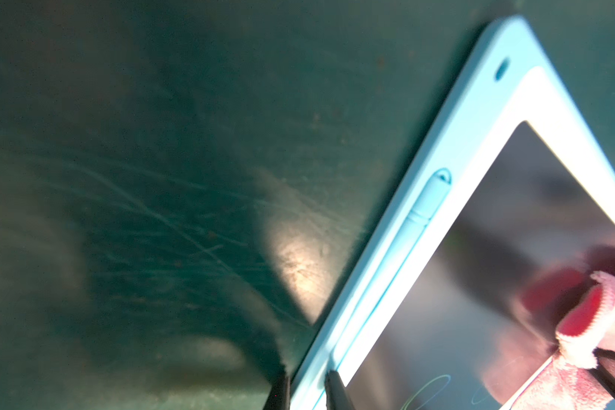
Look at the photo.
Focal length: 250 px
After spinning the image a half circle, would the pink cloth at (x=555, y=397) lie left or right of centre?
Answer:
Left.
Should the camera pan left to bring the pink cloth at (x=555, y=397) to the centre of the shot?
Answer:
No.
